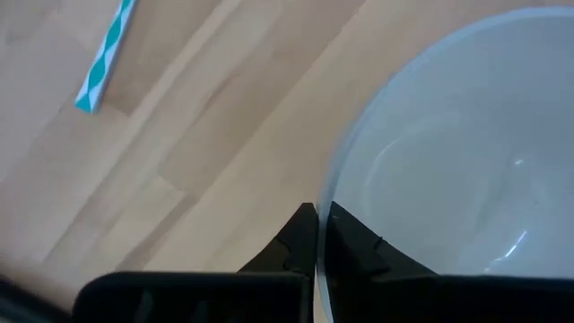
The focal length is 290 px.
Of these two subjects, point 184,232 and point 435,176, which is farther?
point 184,232

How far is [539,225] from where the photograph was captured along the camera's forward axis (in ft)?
0.459

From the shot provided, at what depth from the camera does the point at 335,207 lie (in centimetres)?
9.4

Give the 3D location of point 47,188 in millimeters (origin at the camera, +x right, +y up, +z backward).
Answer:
(-211, -21, -250)

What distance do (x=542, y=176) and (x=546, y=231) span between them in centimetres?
2.9

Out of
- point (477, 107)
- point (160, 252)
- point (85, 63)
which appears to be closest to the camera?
point (477, 107)

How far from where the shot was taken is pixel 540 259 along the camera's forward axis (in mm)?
142

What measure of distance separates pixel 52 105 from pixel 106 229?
0.379 ft

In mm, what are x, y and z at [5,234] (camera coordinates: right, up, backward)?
(-248, -61, -251)

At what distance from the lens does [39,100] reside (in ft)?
0.780

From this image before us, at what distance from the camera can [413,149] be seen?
12.8 centimetres

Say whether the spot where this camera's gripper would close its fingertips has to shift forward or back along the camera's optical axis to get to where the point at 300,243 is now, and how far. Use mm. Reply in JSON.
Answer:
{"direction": "back", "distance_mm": 39}

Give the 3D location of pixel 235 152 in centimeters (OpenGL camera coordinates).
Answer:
(-5.1, 1.1, -27.2)

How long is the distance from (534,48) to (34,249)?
37.5 cm

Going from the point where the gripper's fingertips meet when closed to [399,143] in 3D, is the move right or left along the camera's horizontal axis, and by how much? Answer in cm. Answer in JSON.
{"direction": "right", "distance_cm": 3.7}

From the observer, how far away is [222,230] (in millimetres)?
283

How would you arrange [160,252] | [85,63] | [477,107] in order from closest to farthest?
[477,107]
[85,63]
[160,252]

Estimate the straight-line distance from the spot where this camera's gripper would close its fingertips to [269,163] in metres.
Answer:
0.173

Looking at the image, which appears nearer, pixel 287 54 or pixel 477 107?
pixel 477 107

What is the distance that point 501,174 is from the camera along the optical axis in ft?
0.446

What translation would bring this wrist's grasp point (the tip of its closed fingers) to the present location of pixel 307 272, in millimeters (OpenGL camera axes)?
(-7, -3, 51)

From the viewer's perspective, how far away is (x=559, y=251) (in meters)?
0.140

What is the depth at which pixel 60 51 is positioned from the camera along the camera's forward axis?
23.4cm

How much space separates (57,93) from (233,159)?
0.154 m

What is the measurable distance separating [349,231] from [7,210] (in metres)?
0.311

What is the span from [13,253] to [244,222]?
0.204 meters
